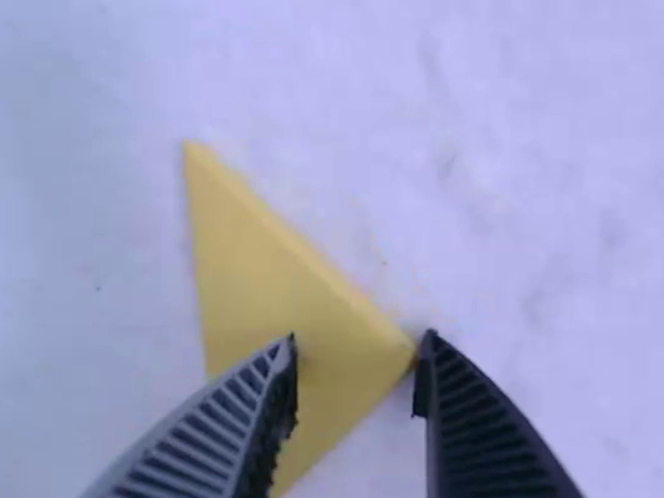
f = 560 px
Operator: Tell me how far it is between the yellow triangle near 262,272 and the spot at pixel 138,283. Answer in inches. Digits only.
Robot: 1.2
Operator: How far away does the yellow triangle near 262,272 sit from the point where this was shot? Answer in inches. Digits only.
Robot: 4.8
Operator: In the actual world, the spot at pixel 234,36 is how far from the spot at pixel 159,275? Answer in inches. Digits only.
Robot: 2.2
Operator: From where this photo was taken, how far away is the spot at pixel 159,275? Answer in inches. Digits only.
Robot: 5.1
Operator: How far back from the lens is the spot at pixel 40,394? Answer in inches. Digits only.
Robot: 5.7
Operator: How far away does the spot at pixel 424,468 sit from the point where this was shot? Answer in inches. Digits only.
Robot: 4.9
